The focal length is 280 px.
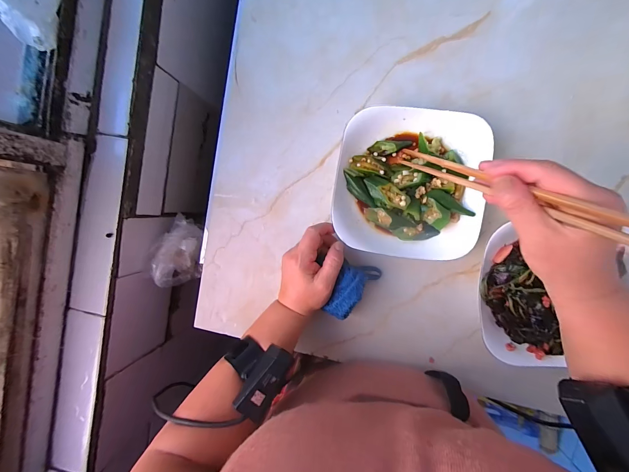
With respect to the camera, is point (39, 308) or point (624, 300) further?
point (39, 308)

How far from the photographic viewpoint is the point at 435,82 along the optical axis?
366 millimetres

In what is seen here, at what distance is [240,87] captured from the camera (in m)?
0.393

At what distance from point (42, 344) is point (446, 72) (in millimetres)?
608

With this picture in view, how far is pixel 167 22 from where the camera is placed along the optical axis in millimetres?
382

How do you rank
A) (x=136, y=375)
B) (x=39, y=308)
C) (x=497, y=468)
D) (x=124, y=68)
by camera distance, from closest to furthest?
(x=497, y=468) < (x=39, y=308) < (x=124, y=68) < (x=136, y=375)

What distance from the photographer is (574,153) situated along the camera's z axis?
347 millimetres

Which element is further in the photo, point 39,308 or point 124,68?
point 124,68

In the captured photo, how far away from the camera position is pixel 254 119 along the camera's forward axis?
389 millimetres

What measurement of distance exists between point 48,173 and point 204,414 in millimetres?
319

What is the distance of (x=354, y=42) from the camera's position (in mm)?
372

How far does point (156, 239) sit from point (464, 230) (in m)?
0.439

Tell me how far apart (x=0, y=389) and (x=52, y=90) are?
34.1 cm

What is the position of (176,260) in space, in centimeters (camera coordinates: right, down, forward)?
(-21.1, 3.7, 43.2)

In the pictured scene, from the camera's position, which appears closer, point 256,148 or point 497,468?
point 497,468

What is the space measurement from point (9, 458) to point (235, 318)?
296 millimetres

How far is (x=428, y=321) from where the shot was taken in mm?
391

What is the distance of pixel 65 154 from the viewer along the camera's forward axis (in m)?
0.333

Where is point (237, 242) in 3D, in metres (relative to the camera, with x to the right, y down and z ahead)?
(-0.112, 0.009, 0.414)

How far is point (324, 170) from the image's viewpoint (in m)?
0.393

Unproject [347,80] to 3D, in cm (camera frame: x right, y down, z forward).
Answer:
(4.4, -20.6, 37.6)

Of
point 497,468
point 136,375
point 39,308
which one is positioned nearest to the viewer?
point 497,468

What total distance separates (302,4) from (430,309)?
0.441 metres
